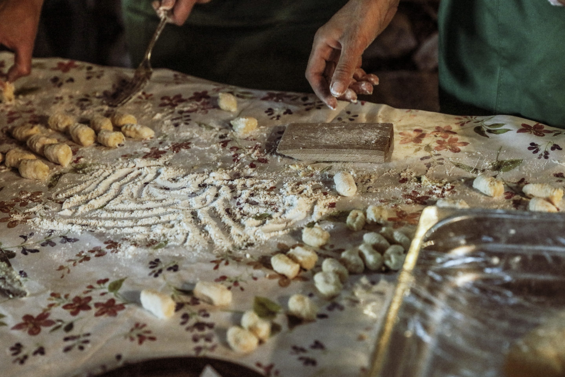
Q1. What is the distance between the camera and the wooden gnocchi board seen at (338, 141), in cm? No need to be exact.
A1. Roughly 85 centimeters.

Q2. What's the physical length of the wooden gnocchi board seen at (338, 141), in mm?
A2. Roughly 123 millimeters.

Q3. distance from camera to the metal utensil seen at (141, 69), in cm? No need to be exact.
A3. Roughly 107 centimeters.

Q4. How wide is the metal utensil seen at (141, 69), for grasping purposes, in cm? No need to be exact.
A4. Roughly 2 centimeters.

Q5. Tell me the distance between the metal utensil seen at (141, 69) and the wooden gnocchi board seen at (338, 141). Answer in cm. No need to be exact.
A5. Roughly 35 centimeters.

